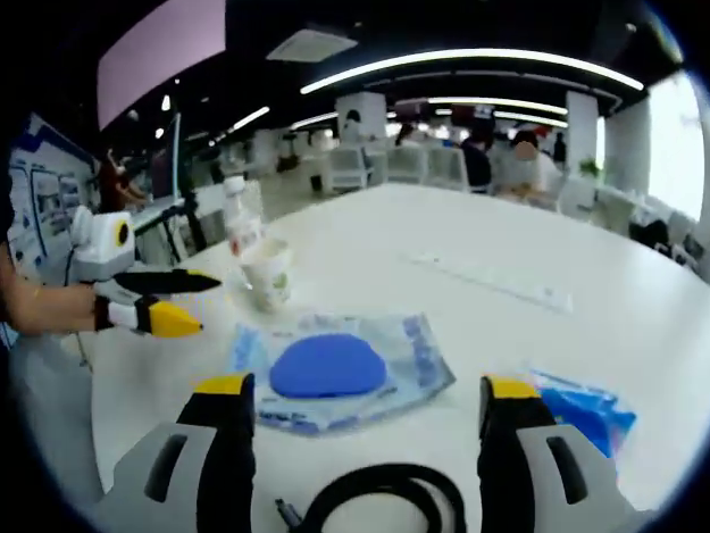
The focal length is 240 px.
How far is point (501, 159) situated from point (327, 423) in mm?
2437

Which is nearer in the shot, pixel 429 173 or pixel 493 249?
pixel 493 249

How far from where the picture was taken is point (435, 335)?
24.7 cm

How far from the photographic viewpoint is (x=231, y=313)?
0.31 m

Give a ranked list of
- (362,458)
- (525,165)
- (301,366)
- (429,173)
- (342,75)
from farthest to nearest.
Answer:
(342,75) > (429,173) > (525,165) > (301,366) > (362,458)

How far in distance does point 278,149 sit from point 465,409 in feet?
20.64

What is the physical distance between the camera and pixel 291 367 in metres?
0.21

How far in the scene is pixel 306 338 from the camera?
24.6cm

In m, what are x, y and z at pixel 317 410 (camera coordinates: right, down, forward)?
(-0.033, 0.121, 0.175)

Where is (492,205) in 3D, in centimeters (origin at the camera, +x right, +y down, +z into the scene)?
(44.3, -20.2, 67.3)

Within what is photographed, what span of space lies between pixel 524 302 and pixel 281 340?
0.31 meters

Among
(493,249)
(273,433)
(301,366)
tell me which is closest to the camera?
(273,433)

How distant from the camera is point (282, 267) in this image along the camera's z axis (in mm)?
287

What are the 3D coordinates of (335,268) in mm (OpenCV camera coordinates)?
(-32, 4, 400)

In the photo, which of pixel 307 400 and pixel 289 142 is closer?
pixel 307 400

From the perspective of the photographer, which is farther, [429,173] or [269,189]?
[269,189]

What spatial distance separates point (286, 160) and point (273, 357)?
611.1 cm

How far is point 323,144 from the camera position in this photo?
547.1 centimetres

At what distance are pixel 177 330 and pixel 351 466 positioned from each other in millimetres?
173

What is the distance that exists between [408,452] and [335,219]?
572 mm

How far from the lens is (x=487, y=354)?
211 mm

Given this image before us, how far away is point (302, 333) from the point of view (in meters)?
0.25

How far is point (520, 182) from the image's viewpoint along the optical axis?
169.3cm
